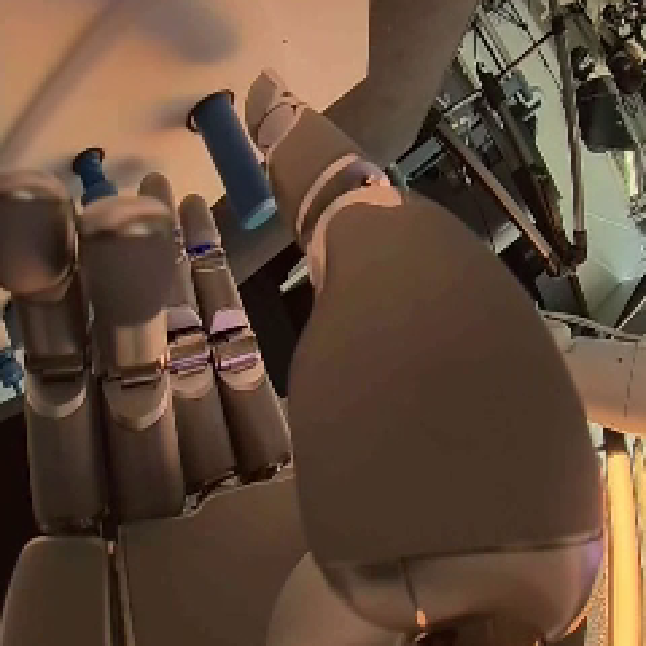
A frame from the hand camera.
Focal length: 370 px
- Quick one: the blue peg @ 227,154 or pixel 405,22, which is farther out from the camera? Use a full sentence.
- Out of pixel 405,22 and the blue peg @ 227,154, the one further from the camera is pixel 405,22.
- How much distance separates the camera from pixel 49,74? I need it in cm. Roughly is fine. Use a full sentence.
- The distance from the camera to pixel 49,74 is 7 centimeters.
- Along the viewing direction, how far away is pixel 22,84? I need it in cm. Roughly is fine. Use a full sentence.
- In camera coordinates, pixel 22,84 has a depth of 6 centimeters.
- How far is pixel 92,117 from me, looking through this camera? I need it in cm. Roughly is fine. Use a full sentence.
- Pixel 92,117 has a depth from the camera of 9 centimeters.
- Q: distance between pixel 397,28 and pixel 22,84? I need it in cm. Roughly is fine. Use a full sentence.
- The actual distance between pixel 397,28 and pixel 22,84 is close to 20 centimeters.
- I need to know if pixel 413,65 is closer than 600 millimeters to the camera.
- Yes
